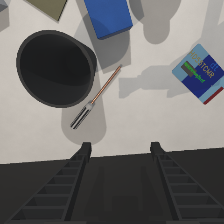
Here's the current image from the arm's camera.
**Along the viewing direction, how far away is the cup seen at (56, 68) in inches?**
8.0

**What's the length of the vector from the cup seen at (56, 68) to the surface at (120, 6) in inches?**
4.2

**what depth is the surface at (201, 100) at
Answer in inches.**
9.8

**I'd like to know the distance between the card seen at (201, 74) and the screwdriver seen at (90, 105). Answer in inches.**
7.2

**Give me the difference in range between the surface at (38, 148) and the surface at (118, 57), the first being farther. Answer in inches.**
2.8

